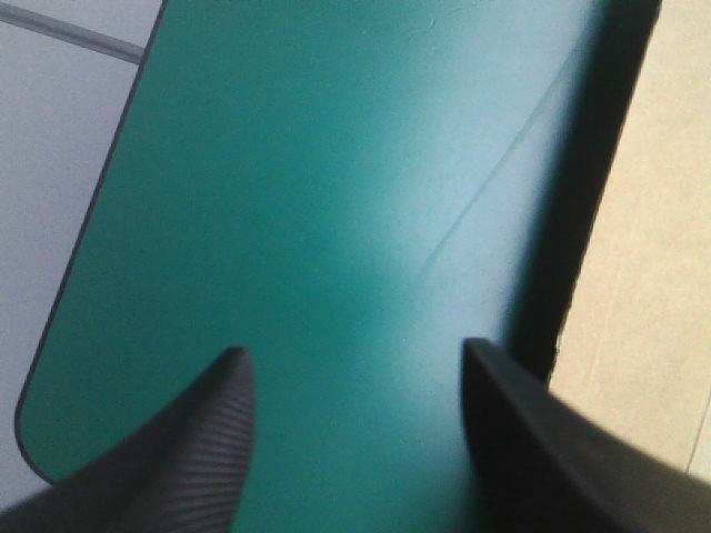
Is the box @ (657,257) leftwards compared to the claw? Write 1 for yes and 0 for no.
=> 0
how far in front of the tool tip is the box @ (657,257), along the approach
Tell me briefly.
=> Looks like 128 millimeters.
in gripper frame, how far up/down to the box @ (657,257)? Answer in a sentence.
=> It's 24 millimeters down in the gripper's frame.
